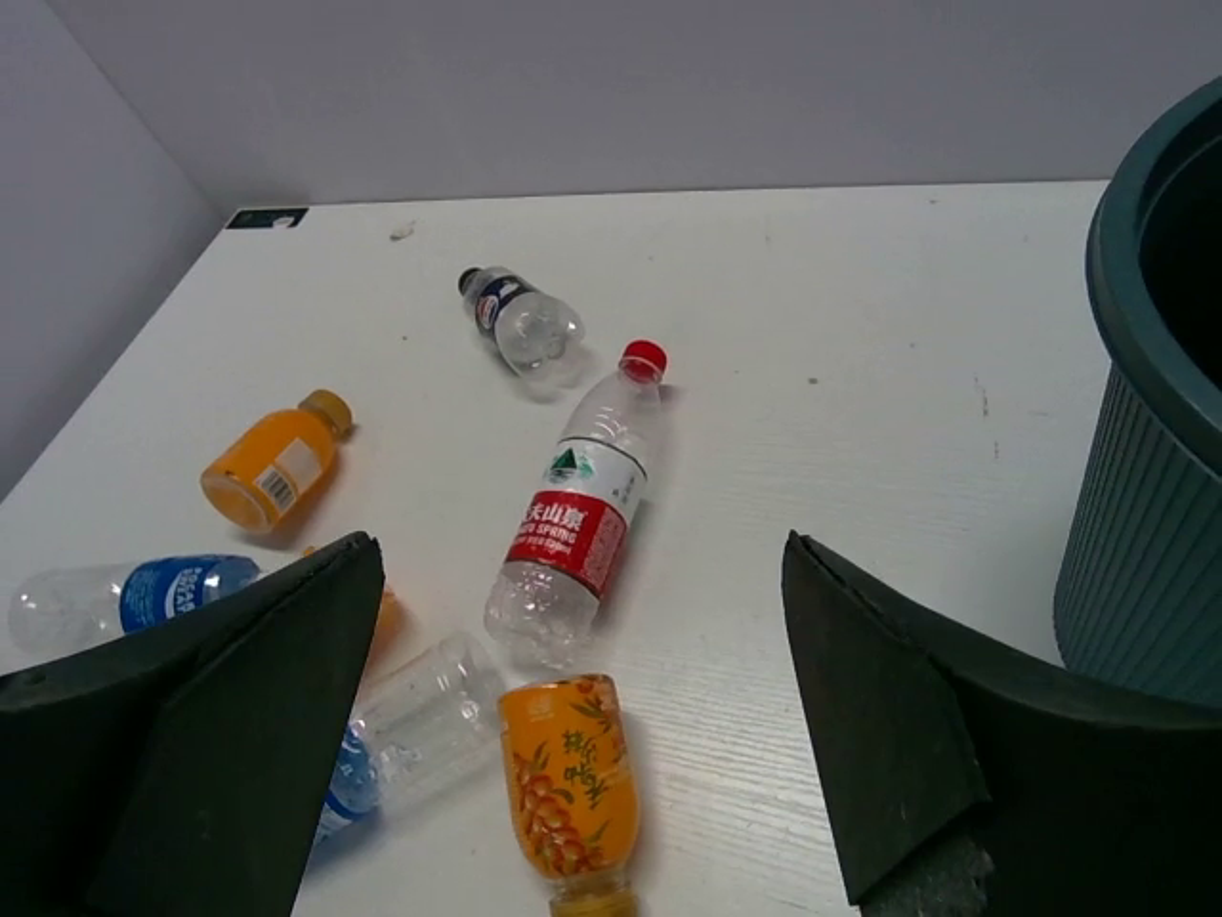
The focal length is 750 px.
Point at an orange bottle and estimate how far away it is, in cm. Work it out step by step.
Pixel: (575, 812)
Edges: (513, 810), (634, 792)
Size in the image = √((634 - 513)² + (810 - 792)²) = 122 px
Physical size ≈ 5.8 cm
Depth = focal length · physical size / size in the image = 750 · 5.8 / 122 = 35.7 cm
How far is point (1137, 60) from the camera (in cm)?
50.0
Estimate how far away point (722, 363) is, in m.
0.56
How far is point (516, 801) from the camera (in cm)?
35.7
